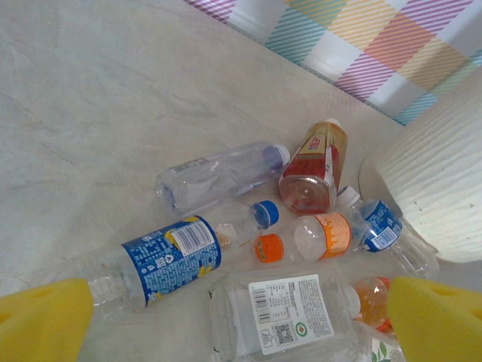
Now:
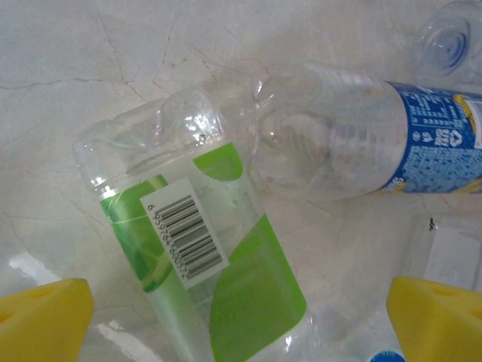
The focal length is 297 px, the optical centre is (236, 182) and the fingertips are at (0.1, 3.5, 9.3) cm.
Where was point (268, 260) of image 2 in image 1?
out of view
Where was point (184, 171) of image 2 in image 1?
out of view
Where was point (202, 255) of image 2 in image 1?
out of view
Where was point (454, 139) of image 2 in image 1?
[168, 259]
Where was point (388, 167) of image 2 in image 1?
[139, 292]
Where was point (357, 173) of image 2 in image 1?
[122, 306]
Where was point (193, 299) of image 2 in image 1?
out of view
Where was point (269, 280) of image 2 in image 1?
out of view
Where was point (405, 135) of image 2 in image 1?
[136, 273]
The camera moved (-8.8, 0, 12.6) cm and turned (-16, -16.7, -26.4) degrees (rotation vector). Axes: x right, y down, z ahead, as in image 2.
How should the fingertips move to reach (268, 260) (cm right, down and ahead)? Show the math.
In image 1: out of view, so can't triangulate
Estimated depth: about 10.7 cm
Right of the camera = (x - centre x) * depth / focal length = (268 - 236) * 10.7 / 297 = 1.2 cm
Down from the camera = (y - centre y) * depth / focal length = (260 - 182) * 10.7 / 297 = 2.8 cm
From the fingertips = (right, down, depth) - fingertips = (1.2, 2.8, 10.7) - (0.1, 3.5, 9.3) = (1.1, -0.7, 1.4) cm
Is that point where the fingertips would close? no
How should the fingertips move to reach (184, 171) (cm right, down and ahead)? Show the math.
In image 1: out of view, so can't triangulate
Estimated depth: about 9.9 cm
Right of the camera = (x - centre x) * depth / focal length = (184 - 236) * 9.9 / 297 = -1.7 cm
Down from the camera = (y - centre y) * depth / focal length = (171 - 182) * 9.9 / 297 = -0.4 cm
From the fingertips = (right, down, depth) - fingertips = (-1.7, -0.4, 9.9) - (0.1, 3.5, 9.3) = (-1.8, -3.9, 0.6) cm
Is that point where the fingertips would close? no
